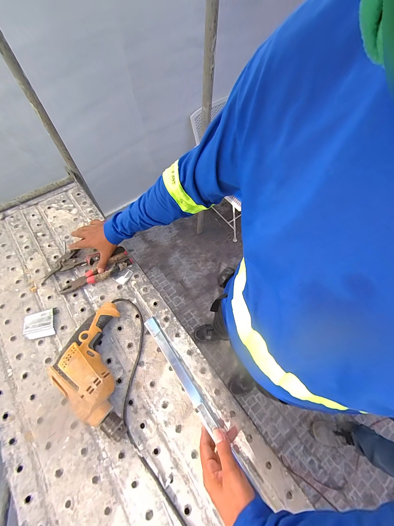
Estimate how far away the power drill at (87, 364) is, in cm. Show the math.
Opposite edges: (108, 302), (115, 440)
Real size parallel to the image plane: about 29.3 cm
Size in the image = sqrt((115 - 108)^2 + (440 - 302)^2) = 138 px
Focal length: about 200 px
Depth = focal length * real size / size in the image = 200 * 29.3 / 138 = 42.5 cm
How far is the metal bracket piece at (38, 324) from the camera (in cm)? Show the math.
Opposite edges: (22, 331), (55, 331)
Real size parallel to the image plane: about 8.0 cm
Size in the image = 55 - 22 = 33 px
Depth = focal length * real size / size in the image = 200 * 8.0 / 33 = 48.5 cm
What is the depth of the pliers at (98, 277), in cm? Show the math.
Opposite edges: (62, 294), (128, 257)
Real size parallel to the image plane: about 20.8 cm
Size in the image = sqrt((128 - 62)^2 + (294 - 257)^2) = 76 px
Depth = focal length * real size / size in the image = 200 * 20.8 / 76 = 54.7 cm
